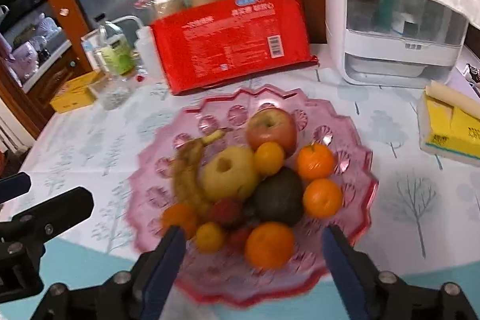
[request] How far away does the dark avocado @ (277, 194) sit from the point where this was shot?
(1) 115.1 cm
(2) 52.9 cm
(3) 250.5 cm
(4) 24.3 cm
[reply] 4
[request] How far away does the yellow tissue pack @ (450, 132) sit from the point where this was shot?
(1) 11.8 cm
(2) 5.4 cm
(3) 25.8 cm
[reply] 3
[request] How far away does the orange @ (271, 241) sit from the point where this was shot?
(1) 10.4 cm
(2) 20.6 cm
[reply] 2
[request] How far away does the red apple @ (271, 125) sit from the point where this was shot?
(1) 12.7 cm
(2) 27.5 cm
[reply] 2
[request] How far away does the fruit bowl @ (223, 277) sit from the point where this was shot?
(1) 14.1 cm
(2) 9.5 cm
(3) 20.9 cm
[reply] 3
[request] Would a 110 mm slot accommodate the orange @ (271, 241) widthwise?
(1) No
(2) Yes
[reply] 2
